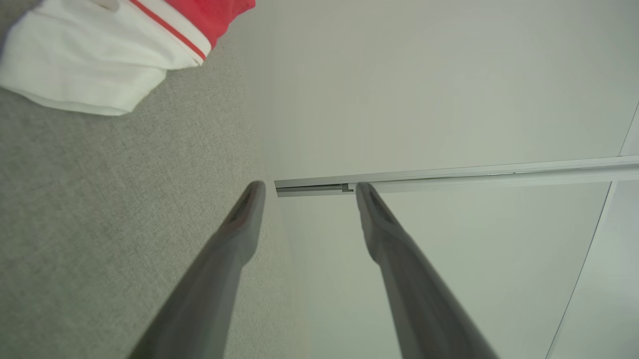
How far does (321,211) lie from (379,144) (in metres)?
0.294

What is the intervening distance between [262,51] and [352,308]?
98.8 cm

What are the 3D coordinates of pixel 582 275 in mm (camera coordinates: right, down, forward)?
(903, 356, 786)

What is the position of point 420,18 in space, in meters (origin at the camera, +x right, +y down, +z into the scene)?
(0.238, -0.364, 0.562)

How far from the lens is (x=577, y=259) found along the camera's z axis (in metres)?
0.784

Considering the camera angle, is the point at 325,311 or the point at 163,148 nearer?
the point at 163,148

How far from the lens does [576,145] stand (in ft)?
2.111

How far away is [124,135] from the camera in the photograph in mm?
149

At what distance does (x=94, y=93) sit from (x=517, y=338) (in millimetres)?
1449

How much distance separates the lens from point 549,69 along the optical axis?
575mm

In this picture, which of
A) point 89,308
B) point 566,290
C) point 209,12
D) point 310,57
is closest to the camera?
point 89,308

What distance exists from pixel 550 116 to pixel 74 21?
894 millimetres

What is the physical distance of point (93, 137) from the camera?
0.431 feet

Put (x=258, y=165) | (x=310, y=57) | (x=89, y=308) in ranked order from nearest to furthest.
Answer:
1. (x=89, y=308)
2. (x=258, y=165)
3. (x=310, y=57)

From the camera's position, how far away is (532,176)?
2.279ft

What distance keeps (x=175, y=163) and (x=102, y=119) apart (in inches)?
2.35

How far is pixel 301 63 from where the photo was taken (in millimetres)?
629

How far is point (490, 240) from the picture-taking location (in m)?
0.790

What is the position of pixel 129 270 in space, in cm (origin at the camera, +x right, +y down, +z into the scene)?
(-11.7, 6.1, 14.6)

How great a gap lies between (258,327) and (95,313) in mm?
221

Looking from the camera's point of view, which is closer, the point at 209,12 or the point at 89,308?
the point at 89,308

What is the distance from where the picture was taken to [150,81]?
15.2 centimetres

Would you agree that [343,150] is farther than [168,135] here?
Yes
